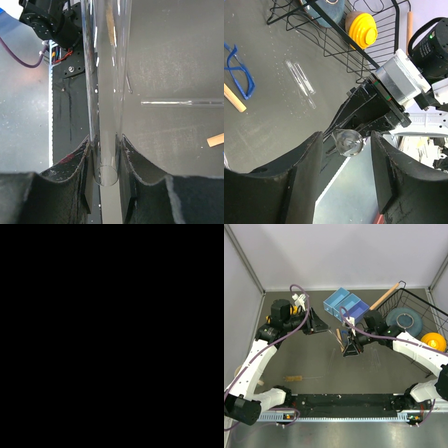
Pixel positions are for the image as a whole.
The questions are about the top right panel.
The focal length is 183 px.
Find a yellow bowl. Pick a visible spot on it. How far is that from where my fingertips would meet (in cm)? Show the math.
Where the fingertips would meet: at (346, 135), depth ≈ 14.9 cm
Yellow bowl: at (362, 28), depth ≈ 60.5 cm
Ahead = object depth − fingertip depth = 60.5 − 14.9 = 45.6 cm
Right of the fingertips ≈ 5.9 cm
Down from the fingertips ≈ -30.0 cm
Distance = √(ahead² + right² + down²) = √(45.6² + 5.9² + (-30.0)²) = 54.9 cm
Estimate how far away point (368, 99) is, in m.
0.219
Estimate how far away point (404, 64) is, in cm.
16.4
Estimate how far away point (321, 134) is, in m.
0.140
